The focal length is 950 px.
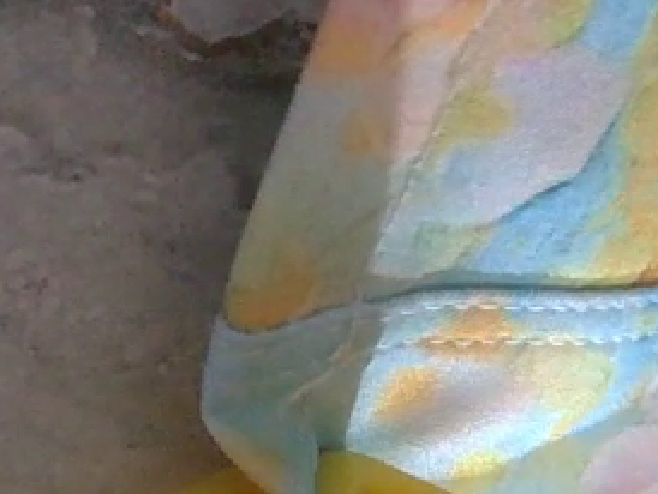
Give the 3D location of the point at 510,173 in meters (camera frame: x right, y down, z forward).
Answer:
(0.015, -0.006, 0.080)

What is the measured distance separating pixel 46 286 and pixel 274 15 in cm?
2.7

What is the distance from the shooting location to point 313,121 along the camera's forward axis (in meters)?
0.07

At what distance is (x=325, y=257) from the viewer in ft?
0.25

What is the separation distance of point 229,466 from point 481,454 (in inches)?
0.99

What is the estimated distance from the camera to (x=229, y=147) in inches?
2.84

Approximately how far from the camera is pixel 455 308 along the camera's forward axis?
3.33 inches

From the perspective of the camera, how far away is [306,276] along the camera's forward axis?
76mm

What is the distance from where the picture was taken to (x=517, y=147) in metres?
0.08

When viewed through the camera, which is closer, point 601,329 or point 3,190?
point 3,190

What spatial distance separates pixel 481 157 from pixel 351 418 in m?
0.03

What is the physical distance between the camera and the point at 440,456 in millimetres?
94

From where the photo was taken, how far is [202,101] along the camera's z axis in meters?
0.07

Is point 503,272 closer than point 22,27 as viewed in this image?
No

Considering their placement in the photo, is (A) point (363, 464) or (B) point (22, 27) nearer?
(B) point (22, 27)

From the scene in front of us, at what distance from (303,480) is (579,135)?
0.04m

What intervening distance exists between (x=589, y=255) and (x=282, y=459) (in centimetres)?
3.4

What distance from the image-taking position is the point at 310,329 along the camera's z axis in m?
0.08

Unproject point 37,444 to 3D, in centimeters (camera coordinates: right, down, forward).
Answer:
(-2.5, 1.7, 8.0)

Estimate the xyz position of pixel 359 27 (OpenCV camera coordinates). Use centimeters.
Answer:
(0.2, -1.6, 6.7)
